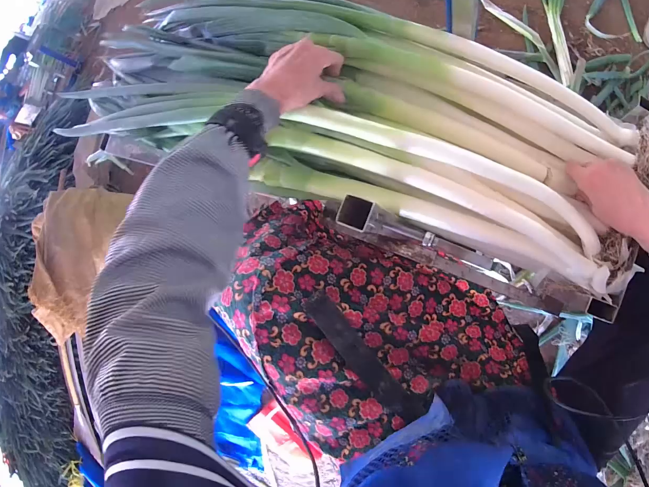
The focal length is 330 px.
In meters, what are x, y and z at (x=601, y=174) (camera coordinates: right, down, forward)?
(0.278, -0.077, 0.238)

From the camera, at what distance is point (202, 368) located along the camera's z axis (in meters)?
0.174

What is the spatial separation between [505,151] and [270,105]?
10.82 inches

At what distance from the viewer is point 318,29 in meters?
0.376

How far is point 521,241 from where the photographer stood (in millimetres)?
305

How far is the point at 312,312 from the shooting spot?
0.349 meters

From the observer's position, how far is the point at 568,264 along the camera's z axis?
0.277 meters

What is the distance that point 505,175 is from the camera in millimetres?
308

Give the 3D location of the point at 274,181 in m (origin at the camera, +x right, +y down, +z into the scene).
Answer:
(-0.064, -0.075, 0.393)

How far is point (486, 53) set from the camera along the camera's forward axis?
323 mm

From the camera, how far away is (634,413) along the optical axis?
0.214m

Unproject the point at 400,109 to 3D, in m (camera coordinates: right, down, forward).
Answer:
(0.088, -0.170, 0.379)

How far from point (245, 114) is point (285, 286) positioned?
0.189 m

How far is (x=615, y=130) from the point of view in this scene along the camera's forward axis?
0.861ft
